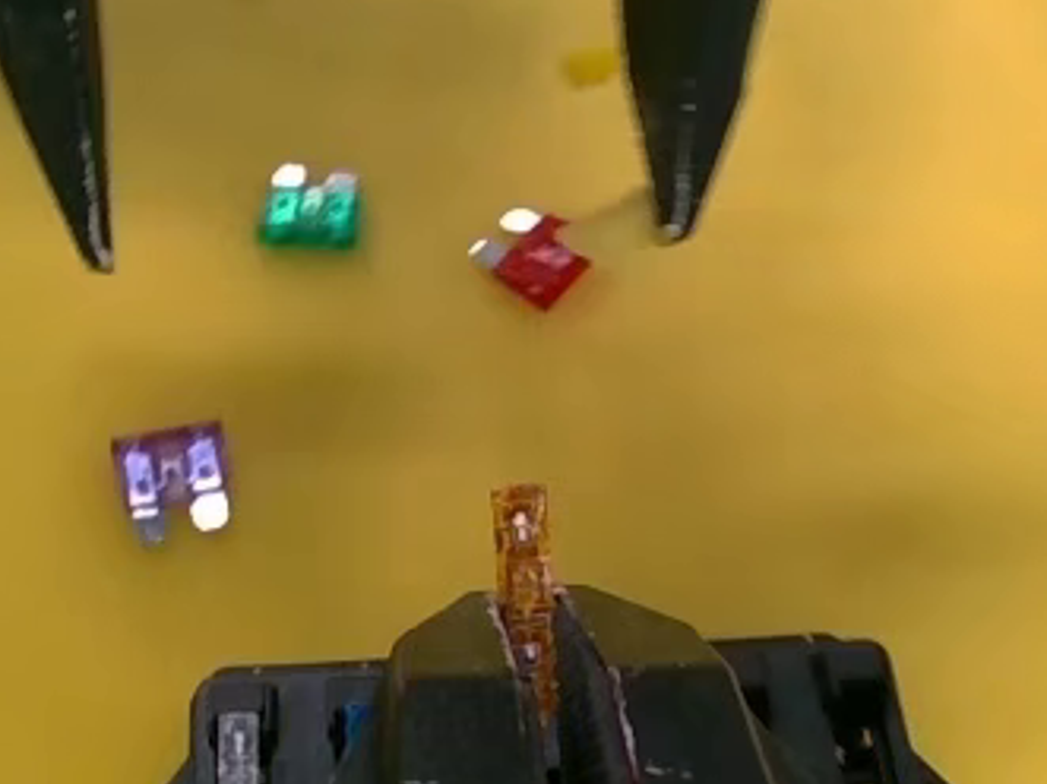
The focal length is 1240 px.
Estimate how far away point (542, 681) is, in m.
0.08
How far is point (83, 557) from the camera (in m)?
0.20
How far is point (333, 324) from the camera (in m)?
0.22
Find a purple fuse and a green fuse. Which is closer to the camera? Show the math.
Purple fuse: pixel (175, 466), depth ≈ 20.1 cm
Green fuse: pixel (308, 213), depth ≈ 22.4 cm
Depths: 20.1 < 22.4
Closer: purple fuse
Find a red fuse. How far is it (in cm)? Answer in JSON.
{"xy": [532, 260], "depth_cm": 22.1}
